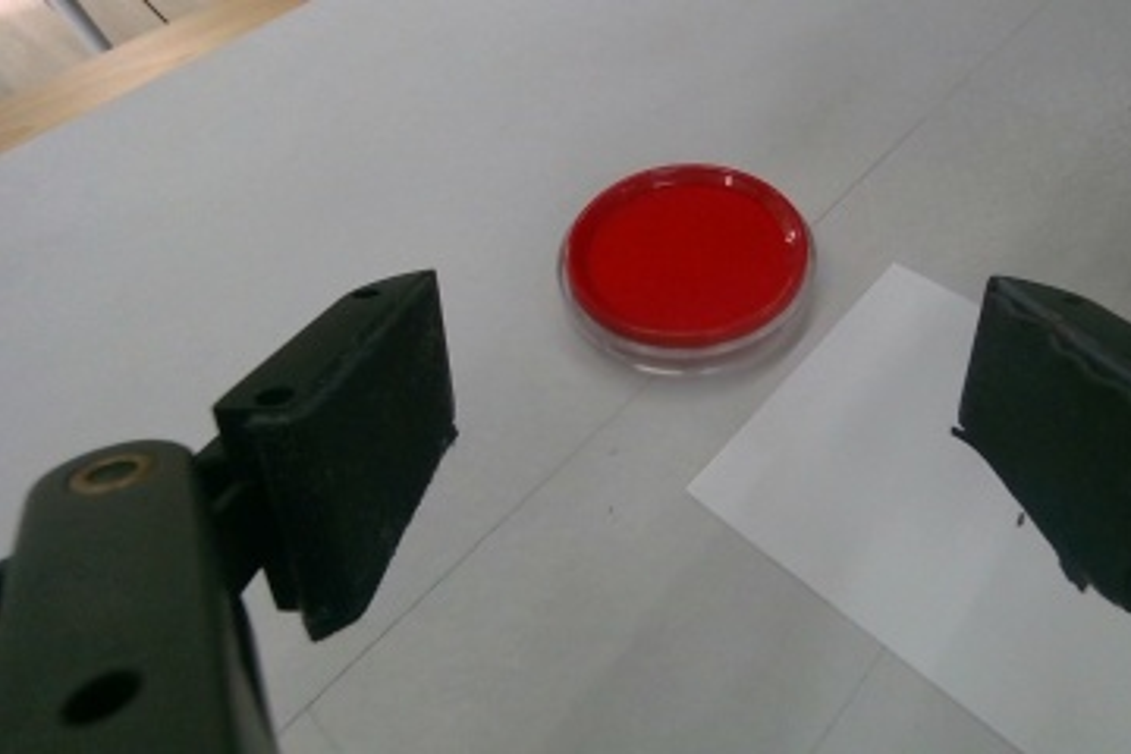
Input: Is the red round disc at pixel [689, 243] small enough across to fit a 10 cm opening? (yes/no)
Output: yes
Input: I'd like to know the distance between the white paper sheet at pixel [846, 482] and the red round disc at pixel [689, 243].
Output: about 8.9 cm
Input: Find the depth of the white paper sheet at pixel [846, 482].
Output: about 18.0 cm
